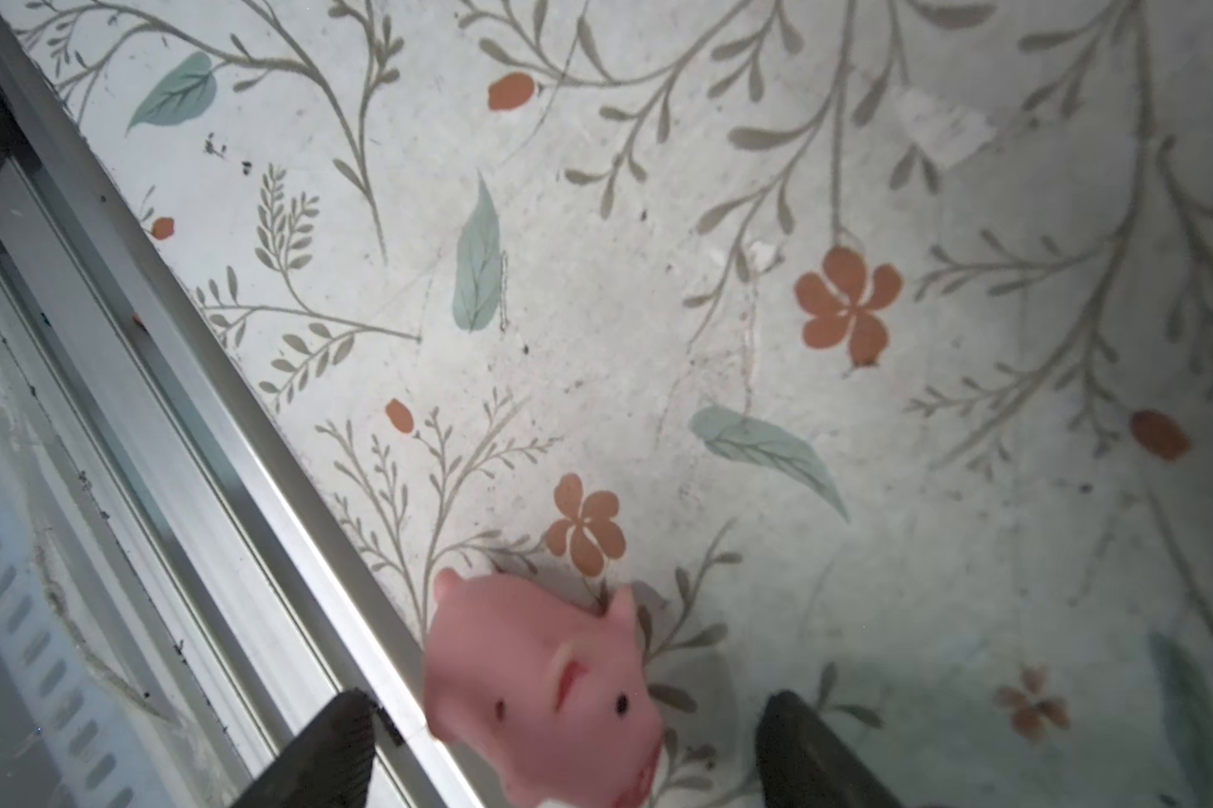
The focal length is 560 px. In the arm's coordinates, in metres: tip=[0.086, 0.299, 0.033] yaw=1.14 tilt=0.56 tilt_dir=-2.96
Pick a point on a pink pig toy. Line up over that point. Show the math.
Pink pig toy: at (538, 694)
Going straight down, the gripper lands at: (560, 721)
Error right in the image ≈ -0.001 m
Error up in the image ≈ 0.007 m
Image right, in the arm's axes = (cos(yaw), sin(yaw)) = (cos(1.14), sin(1.14)) = (0.418, 0.909)
Image up, in the arm's axes = (-sin(yaw), cos(yaw)) = (-0.909, 0.418)
Move = error right × image right + error up × image up = -0.001 × (0.418, 0.909) + 0.007 × (-0.909, 0.418) = (-0.007, 0.002) m
Goal = tip + move = (0.086, 0.299) + (-0.007, 0.002) = (0.079, 0.301) m
Length of the move = √((-0.007)² + 0.002²) = 0.007 m
Lined up already (within 0.02 m)? 0.007 < 0.02, so yes
